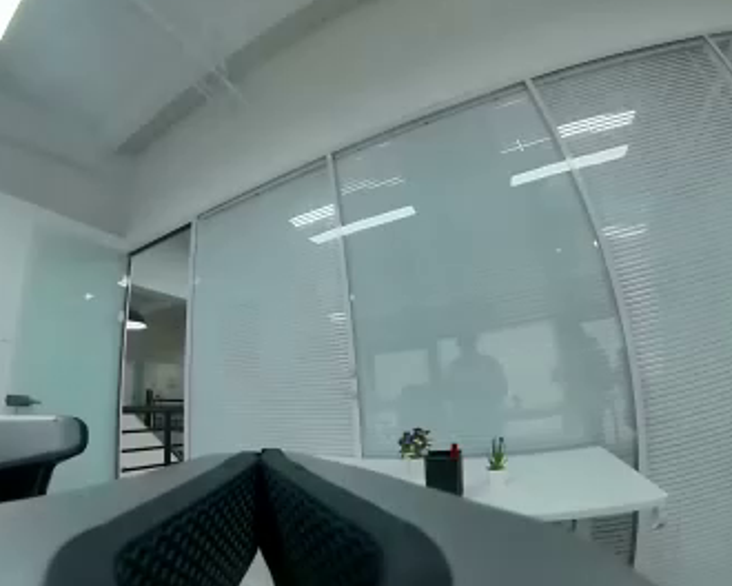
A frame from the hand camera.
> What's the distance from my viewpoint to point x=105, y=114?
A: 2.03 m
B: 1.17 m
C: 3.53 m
A: 2.03 m
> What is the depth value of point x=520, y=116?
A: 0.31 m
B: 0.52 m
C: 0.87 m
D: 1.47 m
D: 1.47 m
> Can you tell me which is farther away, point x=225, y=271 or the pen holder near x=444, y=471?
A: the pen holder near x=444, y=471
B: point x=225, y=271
B: point x=225, y=271
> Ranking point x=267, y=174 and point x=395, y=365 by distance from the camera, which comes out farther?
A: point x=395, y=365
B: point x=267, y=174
B: point x=267, y=174
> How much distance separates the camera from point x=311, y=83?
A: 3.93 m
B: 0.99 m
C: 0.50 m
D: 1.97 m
D: 1.97 m
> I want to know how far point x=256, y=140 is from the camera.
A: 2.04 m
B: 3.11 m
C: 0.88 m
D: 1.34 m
A: 2.04 m
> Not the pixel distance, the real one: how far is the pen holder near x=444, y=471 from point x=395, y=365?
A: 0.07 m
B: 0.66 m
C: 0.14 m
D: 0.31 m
B: 0.66 m
